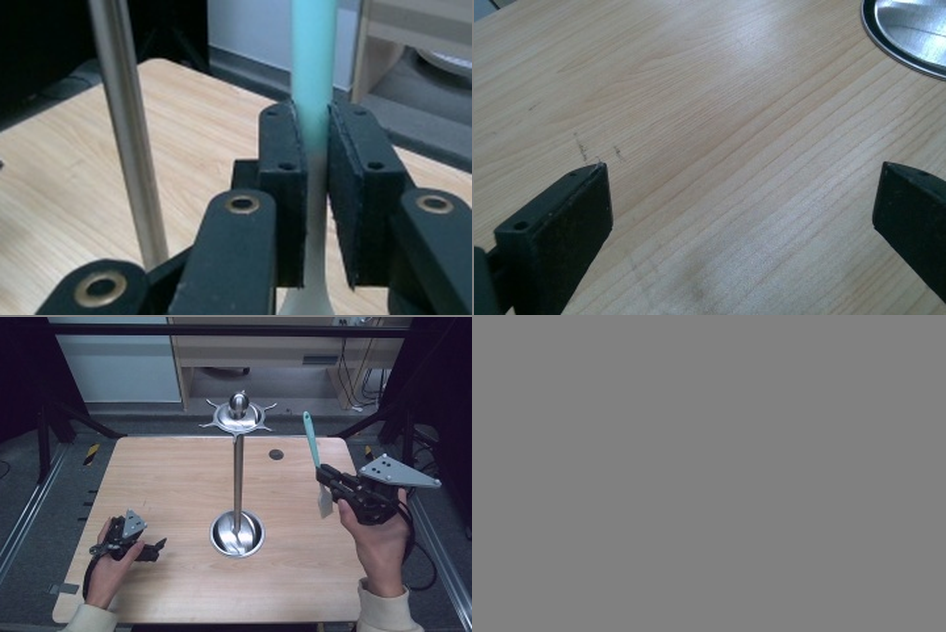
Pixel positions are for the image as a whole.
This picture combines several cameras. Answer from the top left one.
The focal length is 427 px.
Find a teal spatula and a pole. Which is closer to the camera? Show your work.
Teal spatula: at (316, 0), depth ≈ 8.6 cm
Pole: at (118, 71), depth ≈ 22.2 cm
Comparison: 8.6 < 22.2
Closer: teal spatula
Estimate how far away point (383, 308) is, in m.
0.399
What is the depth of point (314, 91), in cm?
9.5
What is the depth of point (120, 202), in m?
0.506
